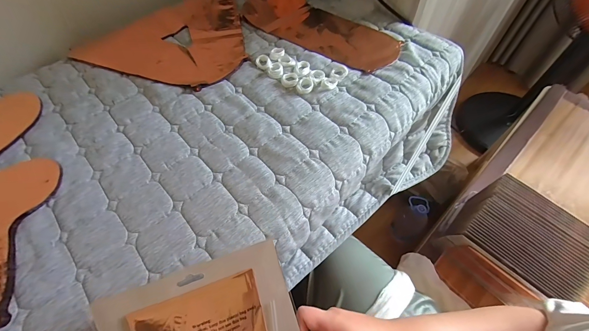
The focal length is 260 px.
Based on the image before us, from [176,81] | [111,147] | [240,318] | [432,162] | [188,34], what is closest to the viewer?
[240,318]

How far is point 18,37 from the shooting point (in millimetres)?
834

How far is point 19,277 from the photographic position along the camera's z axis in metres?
0.32

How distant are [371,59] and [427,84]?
0.11 m

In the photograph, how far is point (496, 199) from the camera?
1.702 feet

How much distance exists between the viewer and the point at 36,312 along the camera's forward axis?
0.971ft

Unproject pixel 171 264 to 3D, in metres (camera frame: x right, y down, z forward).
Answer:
(-0.149, 0.120, 0.318)

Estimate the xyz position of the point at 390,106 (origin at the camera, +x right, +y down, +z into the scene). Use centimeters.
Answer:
(15.8, -9.7, 43.2)

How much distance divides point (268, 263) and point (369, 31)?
1.581 ft

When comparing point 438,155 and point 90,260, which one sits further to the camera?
point 438,155

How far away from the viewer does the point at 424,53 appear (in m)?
0.49

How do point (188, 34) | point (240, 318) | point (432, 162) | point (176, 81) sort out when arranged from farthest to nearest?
1. point (432, 162)
2. point (188, 34)
3. point (176, 81)
4. point (240, 318)

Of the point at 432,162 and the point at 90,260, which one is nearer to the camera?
the point at 90,260

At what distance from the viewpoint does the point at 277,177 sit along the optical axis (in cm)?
37.6

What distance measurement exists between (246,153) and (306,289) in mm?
317

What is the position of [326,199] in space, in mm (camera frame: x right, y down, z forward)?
(47, 50, 384)

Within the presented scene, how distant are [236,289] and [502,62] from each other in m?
1.84

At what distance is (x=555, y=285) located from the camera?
18.05 inches

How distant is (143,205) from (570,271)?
0.71 meters

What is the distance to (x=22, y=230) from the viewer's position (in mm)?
348

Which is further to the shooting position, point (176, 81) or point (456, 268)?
point (456, 268)

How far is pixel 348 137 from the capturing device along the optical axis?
40.5 centimetres

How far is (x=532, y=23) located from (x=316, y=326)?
168.0cm
